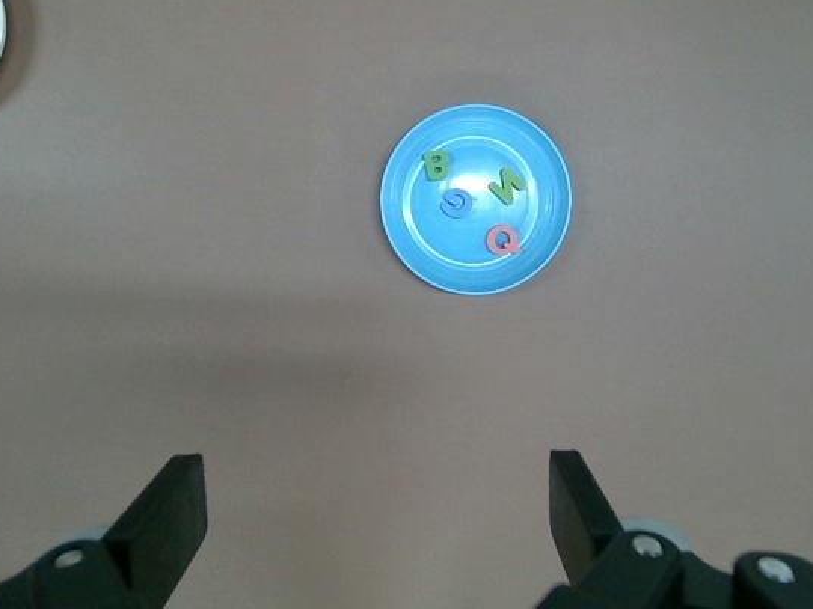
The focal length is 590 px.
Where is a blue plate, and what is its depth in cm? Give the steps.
Position in the image: (477, 190)
Endpoints: (408, 132), (542, 265)
Span in the image = √((542 − 408)² + (265 − 132)²) = 189 px
Actual span ≈ 19.6 cm
Distance from the camera = focal length × actual span / span in the image = 590 × 19.6 / 189 = 61.2 cm
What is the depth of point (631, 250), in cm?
62.6
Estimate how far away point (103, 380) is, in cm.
63.8
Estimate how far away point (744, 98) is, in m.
0.62
